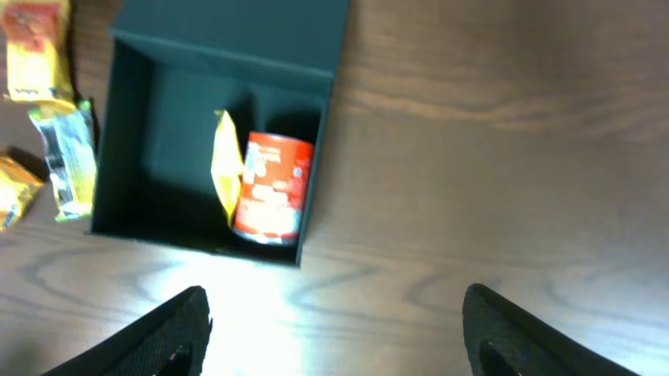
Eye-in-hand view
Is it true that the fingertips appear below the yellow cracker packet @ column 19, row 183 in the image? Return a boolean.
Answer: True.
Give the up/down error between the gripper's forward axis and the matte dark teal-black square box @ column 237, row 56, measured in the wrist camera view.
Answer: Up by 5.2 centimetres.
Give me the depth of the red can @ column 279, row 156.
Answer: 31.9 centimetres.
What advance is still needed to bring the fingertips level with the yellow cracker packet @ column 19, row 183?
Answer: 24.9 centimetres.
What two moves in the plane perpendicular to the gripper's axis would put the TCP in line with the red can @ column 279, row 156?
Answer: Left by 5.0 centimetres / down by 3.5 centimetres.
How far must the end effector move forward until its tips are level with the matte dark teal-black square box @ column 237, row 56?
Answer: 24.6 centimetres.
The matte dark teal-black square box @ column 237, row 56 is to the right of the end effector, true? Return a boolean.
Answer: False
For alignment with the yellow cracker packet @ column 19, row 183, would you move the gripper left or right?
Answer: Left.
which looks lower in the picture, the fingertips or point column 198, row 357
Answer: Point column 198, row 357.
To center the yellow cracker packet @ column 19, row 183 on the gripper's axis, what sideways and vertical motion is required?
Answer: Left by 33.1 centimetres / down by 7.3 centimetres.
